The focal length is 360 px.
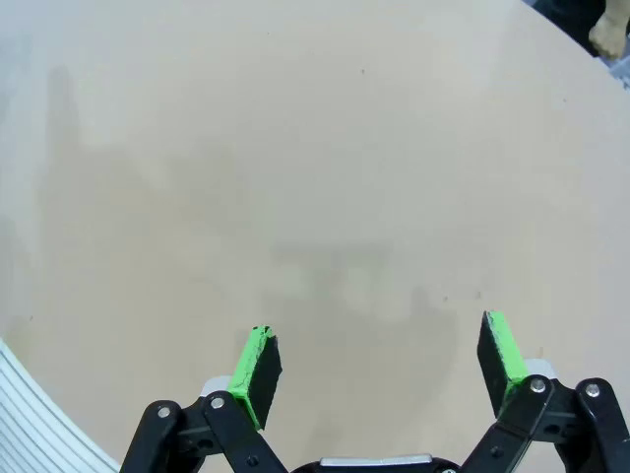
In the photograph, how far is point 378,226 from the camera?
0.250 meters

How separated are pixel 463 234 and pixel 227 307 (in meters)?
0.180

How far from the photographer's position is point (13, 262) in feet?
0.808

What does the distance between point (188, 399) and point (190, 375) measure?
0.76 inches

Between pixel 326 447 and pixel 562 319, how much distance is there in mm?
219

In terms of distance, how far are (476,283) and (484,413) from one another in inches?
4.18

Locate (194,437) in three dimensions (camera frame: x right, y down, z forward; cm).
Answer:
(-3.5, 5.6, 8.8)

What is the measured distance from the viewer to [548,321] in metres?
0.245

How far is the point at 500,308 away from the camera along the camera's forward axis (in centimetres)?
24.6

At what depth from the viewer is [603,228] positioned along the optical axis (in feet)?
0.828

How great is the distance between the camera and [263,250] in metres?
0.248

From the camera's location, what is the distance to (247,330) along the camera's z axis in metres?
0.243

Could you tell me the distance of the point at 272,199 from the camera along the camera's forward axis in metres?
0.251

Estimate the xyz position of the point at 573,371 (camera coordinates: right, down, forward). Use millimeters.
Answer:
(227, 112, 242)

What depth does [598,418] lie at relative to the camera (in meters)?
0.064

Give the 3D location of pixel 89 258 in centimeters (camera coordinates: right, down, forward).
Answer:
(-18.2, 1.2, 24.6)

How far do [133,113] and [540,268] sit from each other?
358 mm

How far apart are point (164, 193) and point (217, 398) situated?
0.196m
